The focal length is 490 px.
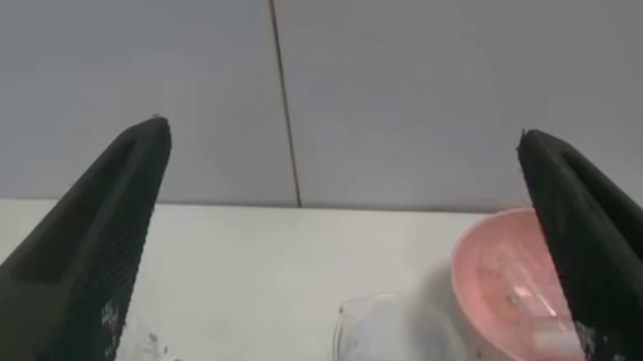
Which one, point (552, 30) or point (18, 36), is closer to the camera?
point (552, 30)

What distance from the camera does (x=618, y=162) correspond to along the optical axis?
457 millimetres

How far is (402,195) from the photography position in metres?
0.52

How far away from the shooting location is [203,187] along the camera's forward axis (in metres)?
0.54

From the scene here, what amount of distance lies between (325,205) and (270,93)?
153 mm

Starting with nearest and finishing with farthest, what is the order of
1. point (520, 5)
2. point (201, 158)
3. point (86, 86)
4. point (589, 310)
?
point (589, 310) < point (520, 5) < point (86, 86) < point (201, 158)

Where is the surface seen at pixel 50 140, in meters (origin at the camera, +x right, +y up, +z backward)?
(-0.295, 0.044, -0.515)

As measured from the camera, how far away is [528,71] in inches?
15.80

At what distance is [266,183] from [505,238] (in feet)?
0.80

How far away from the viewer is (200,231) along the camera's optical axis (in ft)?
1.73

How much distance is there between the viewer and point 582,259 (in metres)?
0.10

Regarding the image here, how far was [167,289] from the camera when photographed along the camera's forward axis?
47.4 cm

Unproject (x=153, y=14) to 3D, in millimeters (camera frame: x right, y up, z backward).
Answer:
(-142, 141, -401)

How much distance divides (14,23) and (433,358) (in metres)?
0.47

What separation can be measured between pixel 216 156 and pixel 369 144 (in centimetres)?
16.0

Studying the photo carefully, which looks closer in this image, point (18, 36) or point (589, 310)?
point (589, 310)

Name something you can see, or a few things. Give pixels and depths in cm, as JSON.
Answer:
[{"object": "pink bowl", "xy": [495, 300], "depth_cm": 43.0}]

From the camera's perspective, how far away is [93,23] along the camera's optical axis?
0.41 m
